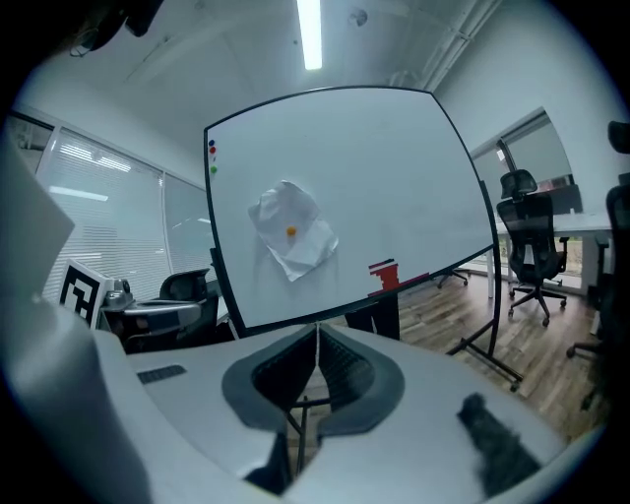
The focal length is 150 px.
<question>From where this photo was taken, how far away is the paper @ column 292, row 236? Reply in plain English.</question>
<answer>The scene depth at the paper @ column 292, row 236 is 47.1 centimeters.</answer>
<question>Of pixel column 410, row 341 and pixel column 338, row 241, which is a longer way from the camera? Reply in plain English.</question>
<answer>Depth comparison of pixel column 410, row 341 and pixel column 338, row 241: the farther is pixel column 410, row 341.</answer>
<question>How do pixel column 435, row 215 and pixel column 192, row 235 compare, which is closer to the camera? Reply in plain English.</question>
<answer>Looking at pixel column 435, row 215 and pixel column 192, row 235, what sits nearer the lens is pixel column 435, row 215.</answer>
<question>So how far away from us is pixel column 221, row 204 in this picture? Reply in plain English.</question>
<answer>The distance from the camera to pixel column 221, row 204 is 47.4 centimeters.</answer>
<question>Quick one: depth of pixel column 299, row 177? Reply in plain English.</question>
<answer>Seen from the camera, pixel column 299, row 177 lies at a depth of 46.9 centimeters.</answer>
